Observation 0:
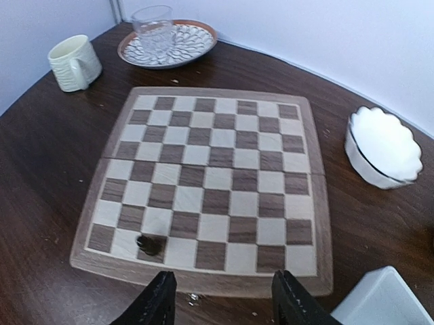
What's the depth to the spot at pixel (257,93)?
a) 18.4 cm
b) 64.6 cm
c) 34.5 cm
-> c
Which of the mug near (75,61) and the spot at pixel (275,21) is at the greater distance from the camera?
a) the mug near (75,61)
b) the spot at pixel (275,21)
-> b
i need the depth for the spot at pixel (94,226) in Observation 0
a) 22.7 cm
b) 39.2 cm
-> a
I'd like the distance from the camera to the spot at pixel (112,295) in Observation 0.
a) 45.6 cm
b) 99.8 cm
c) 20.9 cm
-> c
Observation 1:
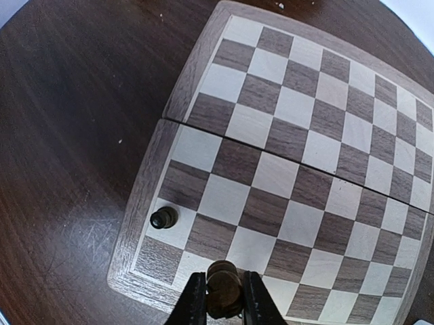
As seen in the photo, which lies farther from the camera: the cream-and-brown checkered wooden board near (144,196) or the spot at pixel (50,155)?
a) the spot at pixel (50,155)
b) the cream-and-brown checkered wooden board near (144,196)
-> a
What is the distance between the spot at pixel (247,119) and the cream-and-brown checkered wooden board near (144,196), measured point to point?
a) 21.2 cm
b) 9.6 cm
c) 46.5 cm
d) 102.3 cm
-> b
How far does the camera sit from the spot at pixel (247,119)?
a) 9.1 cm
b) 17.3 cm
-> b
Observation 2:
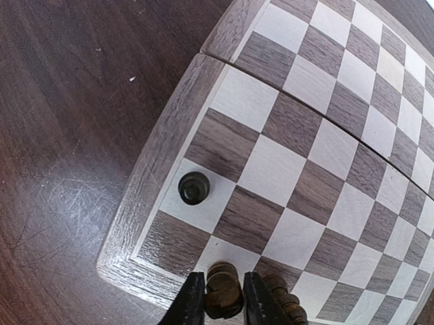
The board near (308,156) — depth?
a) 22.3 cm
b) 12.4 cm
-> b
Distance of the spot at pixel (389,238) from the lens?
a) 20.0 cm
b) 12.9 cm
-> b
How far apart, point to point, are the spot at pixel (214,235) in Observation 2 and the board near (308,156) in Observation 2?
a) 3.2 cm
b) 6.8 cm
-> b
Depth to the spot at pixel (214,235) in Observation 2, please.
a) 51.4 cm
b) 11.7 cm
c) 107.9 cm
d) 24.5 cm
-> b
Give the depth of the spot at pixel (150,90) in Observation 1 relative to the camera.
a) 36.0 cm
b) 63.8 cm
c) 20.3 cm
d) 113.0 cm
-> c
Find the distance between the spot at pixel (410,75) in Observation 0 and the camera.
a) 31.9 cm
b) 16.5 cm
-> a
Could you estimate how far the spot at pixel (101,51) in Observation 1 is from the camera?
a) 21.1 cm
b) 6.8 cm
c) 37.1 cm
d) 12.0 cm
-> a
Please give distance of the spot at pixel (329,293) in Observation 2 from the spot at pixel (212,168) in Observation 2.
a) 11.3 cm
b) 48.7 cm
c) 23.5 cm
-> a
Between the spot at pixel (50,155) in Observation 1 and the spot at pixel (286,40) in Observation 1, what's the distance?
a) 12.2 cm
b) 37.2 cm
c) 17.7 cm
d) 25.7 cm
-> d
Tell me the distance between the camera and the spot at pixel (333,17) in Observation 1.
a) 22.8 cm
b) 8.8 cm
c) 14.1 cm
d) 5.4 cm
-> a
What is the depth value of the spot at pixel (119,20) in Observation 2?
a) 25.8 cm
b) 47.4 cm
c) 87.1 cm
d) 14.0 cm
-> d
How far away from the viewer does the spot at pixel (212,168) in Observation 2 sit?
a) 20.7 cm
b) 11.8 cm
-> b
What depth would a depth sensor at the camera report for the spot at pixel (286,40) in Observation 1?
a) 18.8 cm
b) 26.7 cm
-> a
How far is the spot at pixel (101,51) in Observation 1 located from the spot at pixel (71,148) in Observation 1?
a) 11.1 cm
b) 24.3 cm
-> a
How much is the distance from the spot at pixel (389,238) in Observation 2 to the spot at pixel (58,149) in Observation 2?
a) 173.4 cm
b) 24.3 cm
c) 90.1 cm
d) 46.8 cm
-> b
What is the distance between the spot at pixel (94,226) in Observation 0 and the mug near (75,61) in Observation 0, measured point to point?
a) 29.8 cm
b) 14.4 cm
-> a
